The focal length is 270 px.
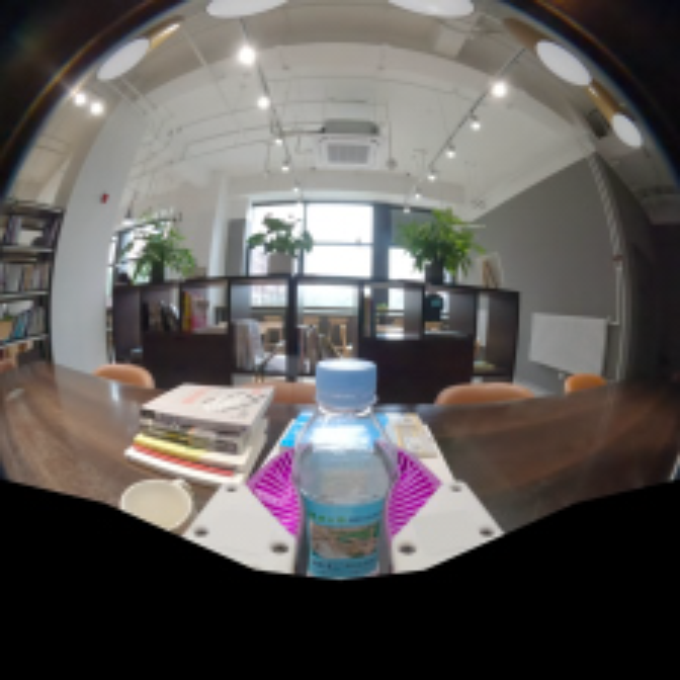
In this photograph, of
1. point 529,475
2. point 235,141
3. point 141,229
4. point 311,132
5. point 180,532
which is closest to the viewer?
point 180,532

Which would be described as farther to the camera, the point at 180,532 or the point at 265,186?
the point at 265,186

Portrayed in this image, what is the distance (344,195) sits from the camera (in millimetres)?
5384

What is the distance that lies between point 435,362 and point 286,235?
1.234 meters

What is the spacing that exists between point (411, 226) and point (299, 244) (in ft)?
2.461

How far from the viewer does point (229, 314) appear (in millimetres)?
1448

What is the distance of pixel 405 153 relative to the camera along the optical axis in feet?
13.381

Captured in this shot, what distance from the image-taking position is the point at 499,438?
47.4 cm

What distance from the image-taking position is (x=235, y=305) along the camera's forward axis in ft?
4.981

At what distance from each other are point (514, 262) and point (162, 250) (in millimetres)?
4757

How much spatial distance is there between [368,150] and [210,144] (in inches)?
121.70

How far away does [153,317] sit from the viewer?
148.8 centimetres

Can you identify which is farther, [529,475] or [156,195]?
[156,195]

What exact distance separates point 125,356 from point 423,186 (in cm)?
609.1

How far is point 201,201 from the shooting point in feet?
16.056

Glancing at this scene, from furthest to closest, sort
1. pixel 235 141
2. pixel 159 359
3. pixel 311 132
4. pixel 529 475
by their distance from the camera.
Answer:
pixel 235 141 > pixel 311 132 > pixel 159 359 > pixel 529 475

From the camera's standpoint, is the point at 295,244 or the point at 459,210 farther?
the point at 459,210

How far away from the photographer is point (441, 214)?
4.848 feet

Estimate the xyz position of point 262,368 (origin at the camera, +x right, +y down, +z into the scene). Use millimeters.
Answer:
(-457, 173, 1503)

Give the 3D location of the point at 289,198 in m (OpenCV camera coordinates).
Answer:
(-1.200, -3.315, 5.576)

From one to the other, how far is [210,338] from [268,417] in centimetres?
107.4

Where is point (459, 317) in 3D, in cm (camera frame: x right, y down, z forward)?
(83.5, -15.5, 173.0)

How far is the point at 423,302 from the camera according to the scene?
4.842 ft
